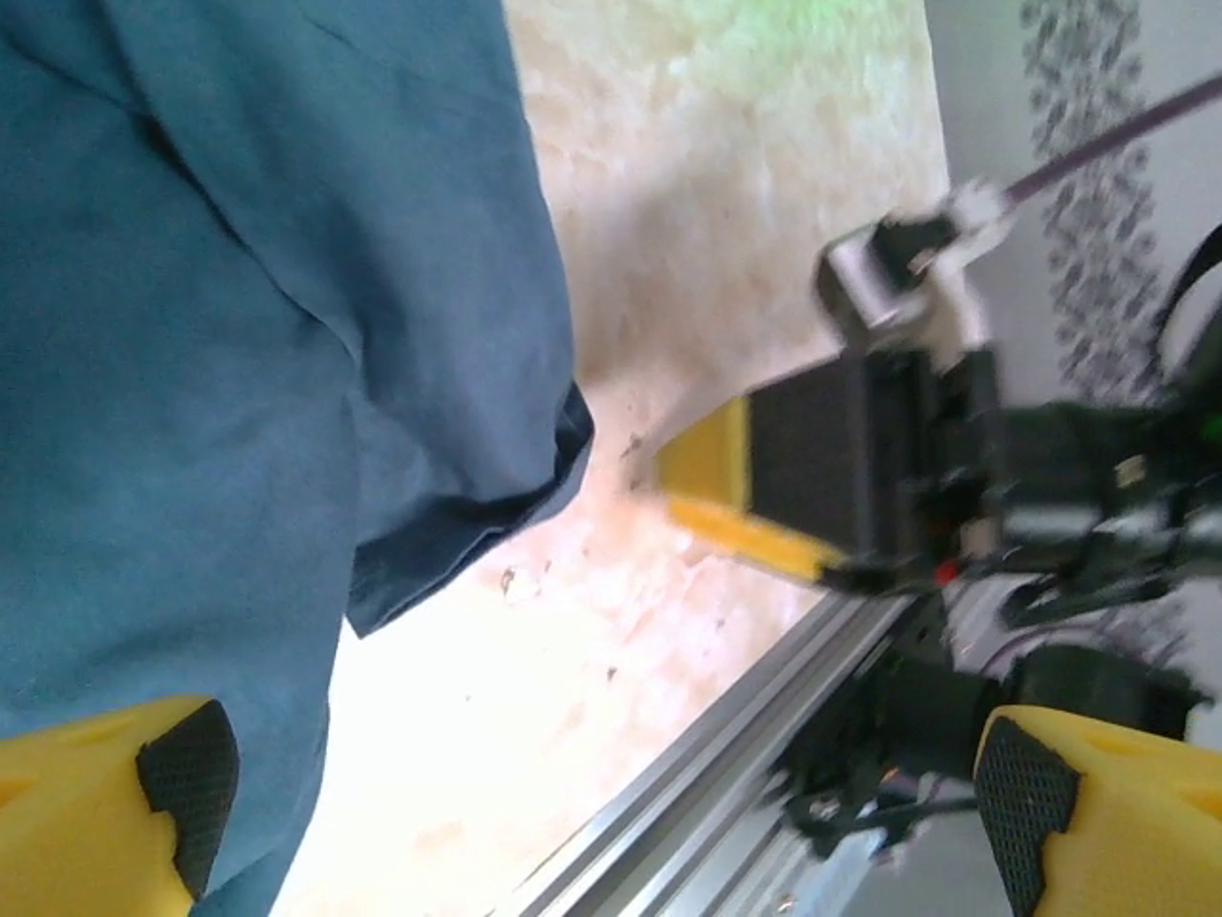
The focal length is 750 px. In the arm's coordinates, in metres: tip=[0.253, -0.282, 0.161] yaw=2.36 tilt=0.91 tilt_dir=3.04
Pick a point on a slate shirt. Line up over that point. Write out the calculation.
Slate shirt: at (291, 396)
Spot straight below the gripper: (275, 638)
Error right in the image ≈ 0.005 m
Error up in the image ≈ 0.056 m
Image right, in the arm's axes = (cos(yaw), sin(yaw)) = (cos(2.36), sin(2.36)) = (-0.710, 0.704)
Image up, in the arm's axes = (-sin(yaw), cos(yaw)) = (-0.704, -0.710)
Move = error right × image right + error up × image up = 0.005 × (-0.710, 0.704) + 0.056 × (-0.704, -0.710) = (-0.043, -0.036) m
Target = tip + move = (0.253, -0.282) + (-0.043, -0.036) = (0.210, -0.318) m
Length of the move = √((-0.043)² + (-0.036)²) = 0.056 m
Already lined up (within 0.02 m)? 0.056 ≥ 0.02, so no
